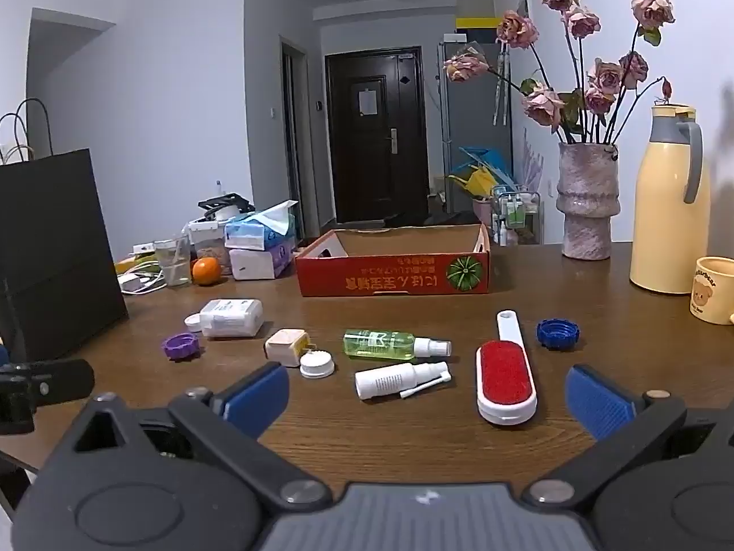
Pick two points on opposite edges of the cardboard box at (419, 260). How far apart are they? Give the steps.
True size ≈ 32.4 cm
Edges: (295, 265), (489, 258)
Size in pixels = √((489 − 295)² + (265 − 258)²) = 194 px
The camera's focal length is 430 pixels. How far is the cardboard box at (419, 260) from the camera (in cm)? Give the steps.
Distance from the camera = focal length × true size ÷ size in pixels = 430 × 32.4 ÷ 194 = 71.8 cm
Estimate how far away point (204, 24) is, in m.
2.537
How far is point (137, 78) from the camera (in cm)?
262.1
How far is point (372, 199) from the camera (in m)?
5.125
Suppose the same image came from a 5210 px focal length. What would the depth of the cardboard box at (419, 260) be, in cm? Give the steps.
Distance from the camera = focal length × true size ÷ size in pixels = 5210 × 32.4 ÷ 194 = 870.1 cm
